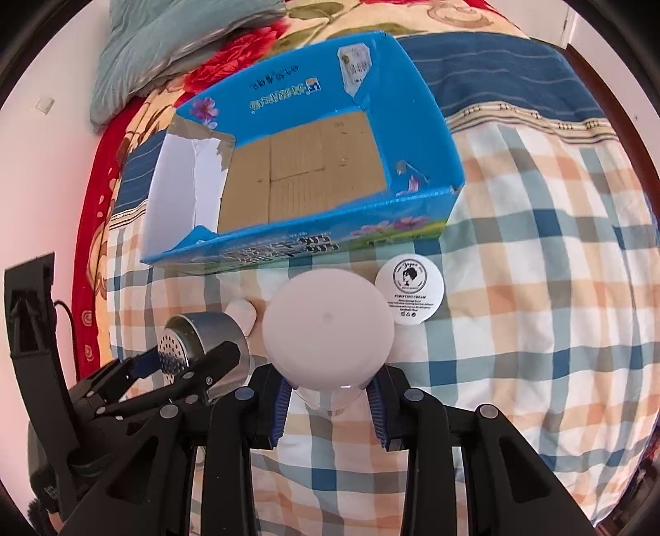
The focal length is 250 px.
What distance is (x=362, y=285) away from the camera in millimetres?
85

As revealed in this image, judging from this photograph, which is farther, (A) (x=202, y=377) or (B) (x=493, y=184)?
(B) (x=493, y=184)

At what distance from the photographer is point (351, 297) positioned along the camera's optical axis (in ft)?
0.27

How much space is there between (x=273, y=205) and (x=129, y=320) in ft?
1.15

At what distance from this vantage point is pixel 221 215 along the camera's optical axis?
0.34 meters

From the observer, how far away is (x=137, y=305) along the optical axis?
1.196ft

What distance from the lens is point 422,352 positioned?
0.24 metres

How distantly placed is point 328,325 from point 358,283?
0.059 feet

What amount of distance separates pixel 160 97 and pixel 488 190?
973 mm

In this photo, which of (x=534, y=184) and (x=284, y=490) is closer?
(x=534, y=184)

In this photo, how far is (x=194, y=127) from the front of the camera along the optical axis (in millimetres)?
310

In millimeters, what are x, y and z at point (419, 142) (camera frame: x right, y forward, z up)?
(86, 204, 128)

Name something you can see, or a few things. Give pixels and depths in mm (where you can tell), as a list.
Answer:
- checked cover (536, 330): 187 mm
- grey-blue pillow (173, 45)
- white lid (328, 330): 76 mm

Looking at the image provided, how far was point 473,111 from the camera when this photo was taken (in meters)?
0.23

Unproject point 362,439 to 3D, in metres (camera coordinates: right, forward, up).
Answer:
(0.039, 0.243, -0.180)

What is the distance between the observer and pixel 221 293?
0.33 meters

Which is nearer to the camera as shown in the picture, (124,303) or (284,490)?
(284,490)

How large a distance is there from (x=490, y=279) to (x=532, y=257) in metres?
0.05
